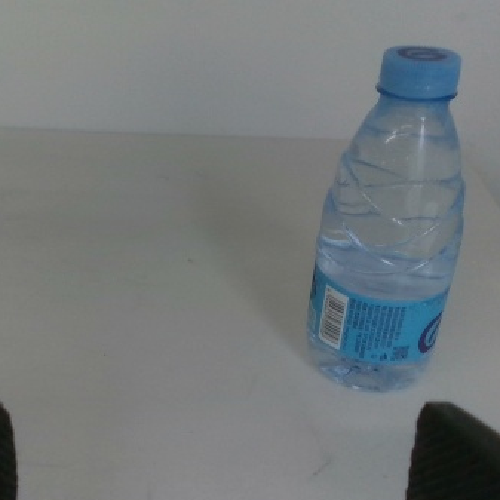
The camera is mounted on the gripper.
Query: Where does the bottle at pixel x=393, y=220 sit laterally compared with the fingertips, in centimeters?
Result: Roughly 8.6 centimeters to the right for the bottle at pixel x=393, y=220.
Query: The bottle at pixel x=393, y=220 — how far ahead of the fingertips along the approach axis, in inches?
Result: 7.2 inches more.
